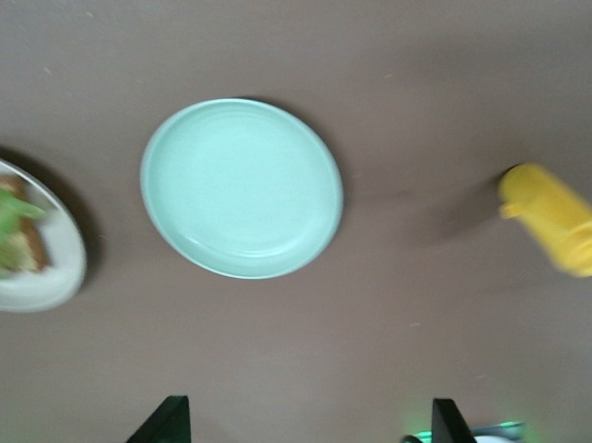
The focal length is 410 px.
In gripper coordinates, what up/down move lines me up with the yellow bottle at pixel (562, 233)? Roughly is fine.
up: 0.06 metres
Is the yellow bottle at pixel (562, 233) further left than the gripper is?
no
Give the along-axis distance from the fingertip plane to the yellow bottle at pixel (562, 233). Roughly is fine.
0.18 metres
